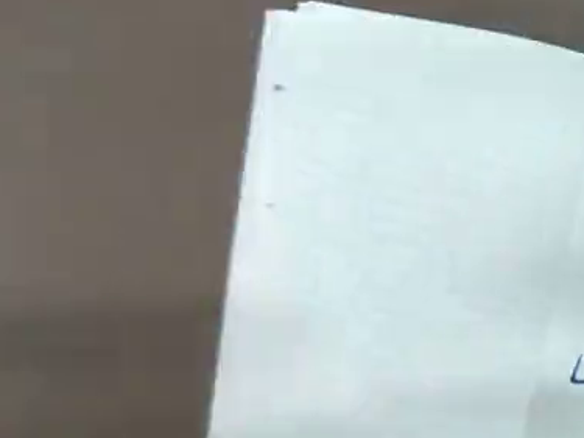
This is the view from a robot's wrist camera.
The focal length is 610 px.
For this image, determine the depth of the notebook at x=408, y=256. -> 27.2 centimetres
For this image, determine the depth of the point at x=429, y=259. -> 27.1 centimetres
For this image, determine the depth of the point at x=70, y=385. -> 30.0 centimetres
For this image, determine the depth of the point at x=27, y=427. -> 30.4 centimetres
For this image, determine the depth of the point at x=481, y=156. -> 26.6 centimetres
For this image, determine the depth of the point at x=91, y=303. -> 29.8 centimetres
